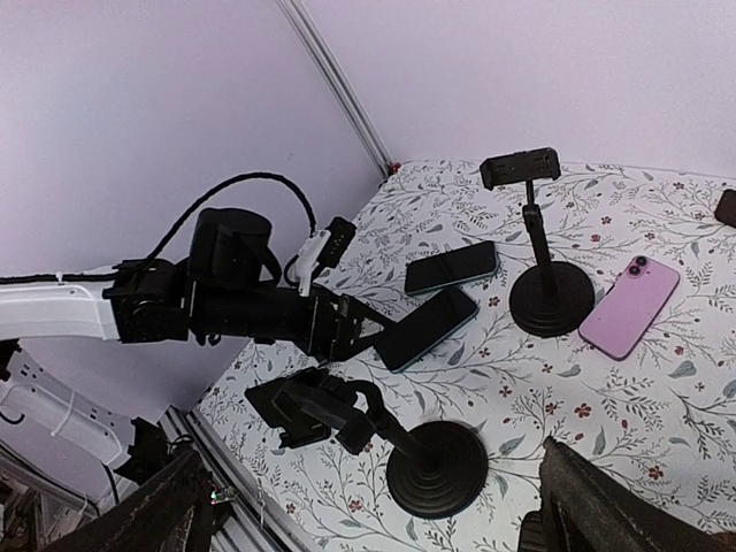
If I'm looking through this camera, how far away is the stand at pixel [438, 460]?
Close to 0.379 m.
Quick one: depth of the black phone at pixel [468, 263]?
Maybe 0.566 m.
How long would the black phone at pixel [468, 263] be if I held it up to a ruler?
It's about 0.145 m long.
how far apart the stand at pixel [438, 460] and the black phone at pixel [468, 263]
I get 0.292 m.
